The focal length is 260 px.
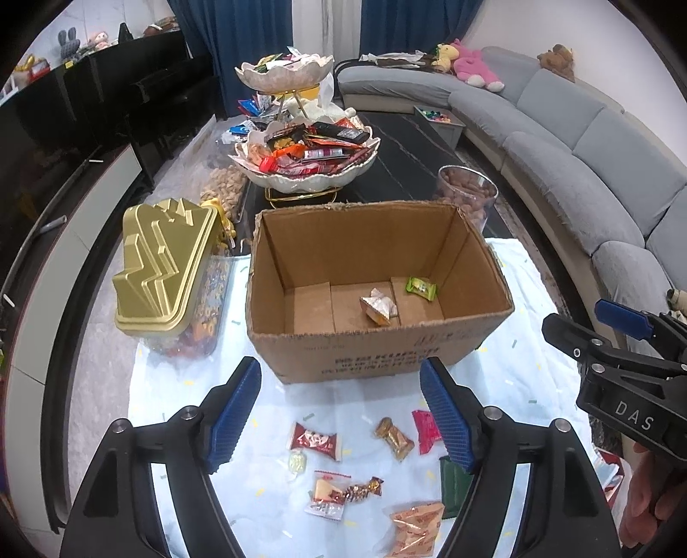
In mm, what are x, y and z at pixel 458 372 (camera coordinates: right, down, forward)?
(160, 110, 321)

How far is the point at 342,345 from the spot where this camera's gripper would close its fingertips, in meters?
0.079

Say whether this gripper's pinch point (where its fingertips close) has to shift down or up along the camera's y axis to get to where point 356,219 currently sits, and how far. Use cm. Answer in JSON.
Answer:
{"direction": "up", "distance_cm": 11.5}

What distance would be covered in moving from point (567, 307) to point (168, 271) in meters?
1.310

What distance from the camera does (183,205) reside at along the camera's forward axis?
0.306m

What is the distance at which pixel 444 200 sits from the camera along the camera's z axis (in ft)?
1.128

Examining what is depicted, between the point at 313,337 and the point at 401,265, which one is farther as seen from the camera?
the point at 401,265

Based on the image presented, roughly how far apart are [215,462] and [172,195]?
1652 mm

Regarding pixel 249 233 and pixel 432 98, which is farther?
pixel 432 98

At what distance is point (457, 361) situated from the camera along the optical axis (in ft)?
1.031

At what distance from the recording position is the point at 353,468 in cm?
25.9

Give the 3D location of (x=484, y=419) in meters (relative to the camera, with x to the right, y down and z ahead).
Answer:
(0.048, 0.043, 0.071)

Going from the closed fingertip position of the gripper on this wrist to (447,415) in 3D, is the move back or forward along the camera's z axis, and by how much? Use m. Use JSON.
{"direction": "back", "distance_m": 0.046}

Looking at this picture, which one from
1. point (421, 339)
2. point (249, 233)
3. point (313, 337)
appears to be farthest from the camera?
point (249, 233)

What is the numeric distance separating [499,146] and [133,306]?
1.503 metres

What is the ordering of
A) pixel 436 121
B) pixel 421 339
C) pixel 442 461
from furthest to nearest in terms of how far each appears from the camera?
pixel 436 121 → pixel 442 461 → pixel 421 339

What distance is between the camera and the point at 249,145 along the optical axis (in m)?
0.427

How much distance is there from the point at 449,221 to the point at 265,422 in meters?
0.336

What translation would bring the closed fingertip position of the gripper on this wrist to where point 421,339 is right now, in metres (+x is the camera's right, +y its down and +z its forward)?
(0.070, 0.006, 0.086)

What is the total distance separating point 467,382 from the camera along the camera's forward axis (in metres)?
0.313

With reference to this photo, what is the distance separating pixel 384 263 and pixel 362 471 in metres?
0.271

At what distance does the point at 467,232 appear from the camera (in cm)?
27.2

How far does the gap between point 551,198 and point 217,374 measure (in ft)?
3.842

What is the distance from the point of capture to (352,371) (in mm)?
283

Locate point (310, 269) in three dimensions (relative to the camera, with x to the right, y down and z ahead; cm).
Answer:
(-4.0, -3.0, 35.4)

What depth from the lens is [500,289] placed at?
22.3 centimetres

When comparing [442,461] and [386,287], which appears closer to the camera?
[442,461]
